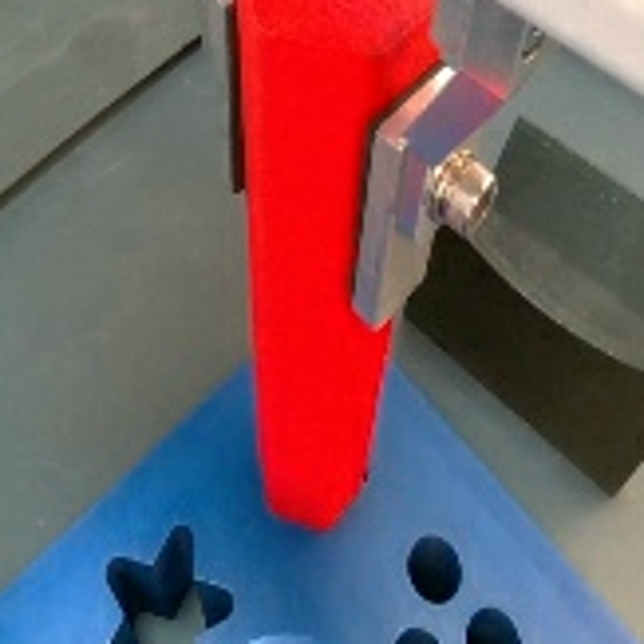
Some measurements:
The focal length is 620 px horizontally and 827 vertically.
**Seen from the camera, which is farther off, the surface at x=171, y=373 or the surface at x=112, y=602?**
surface at x=171, y=373

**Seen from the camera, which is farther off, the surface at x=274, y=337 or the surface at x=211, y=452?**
surface at x=211, y=452

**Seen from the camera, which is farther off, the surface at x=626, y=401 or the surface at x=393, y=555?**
surface at x=626, y=401

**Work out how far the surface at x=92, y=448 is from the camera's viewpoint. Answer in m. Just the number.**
0.286

